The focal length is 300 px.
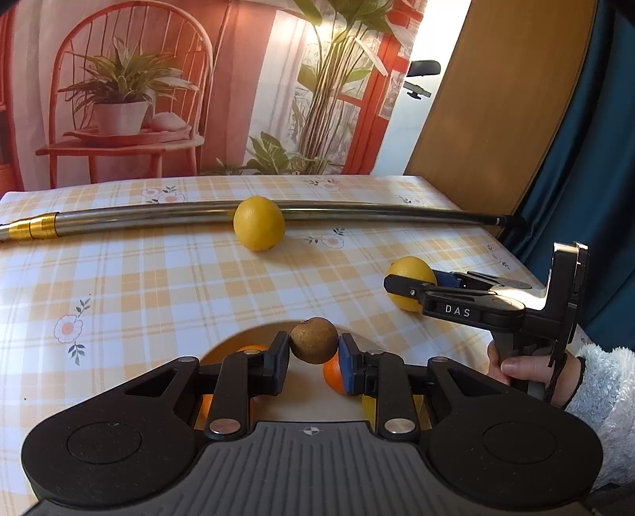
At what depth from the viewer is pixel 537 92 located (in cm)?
44.1

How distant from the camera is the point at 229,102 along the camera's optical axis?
0.614 meters

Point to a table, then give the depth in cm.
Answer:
(158,286), 26.1 cm

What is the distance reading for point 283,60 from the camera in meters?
0.572

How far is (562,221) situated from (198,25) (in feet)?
3.006

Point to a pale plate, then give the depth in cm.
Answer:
[237,341], 21.3 cm

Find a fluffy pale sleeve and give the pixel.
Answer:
[603, 392]

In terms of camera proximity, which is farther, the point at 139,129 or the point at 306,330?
the point at 139,129

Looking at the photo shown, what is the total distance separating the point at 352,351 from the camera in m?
0.120

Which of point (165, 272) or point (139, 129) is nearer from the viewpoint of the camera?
point (165, 272)

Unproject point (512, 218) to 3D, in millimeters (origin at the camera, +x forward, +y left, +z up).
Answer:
(626, -509, 128)

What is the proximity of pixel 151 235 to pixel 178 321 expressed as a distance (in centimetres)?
12.7

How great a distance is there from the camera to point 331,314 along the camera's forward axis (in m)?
0.293

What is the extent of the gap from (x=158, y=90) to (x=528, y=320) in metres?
0.762

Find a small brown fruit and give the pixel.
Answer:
[313,339]

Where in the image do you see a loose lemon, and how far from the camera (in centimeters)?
(259, 224), 30.5 centimeters

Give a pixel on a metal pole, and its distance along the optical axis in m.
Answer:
[131,220], 0.296 m

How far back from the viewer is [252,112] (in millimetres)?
650

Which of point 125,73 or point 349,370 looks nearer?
point 349,370

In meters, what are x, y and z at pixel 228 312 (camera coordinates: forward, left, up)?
(0.263, 0.076, -0.040)

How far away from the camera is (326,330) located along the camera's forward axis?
5.62 inches

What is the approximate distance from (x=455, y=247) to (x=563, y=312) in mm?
315

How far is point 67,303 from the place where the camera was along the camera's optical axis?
21.1cm
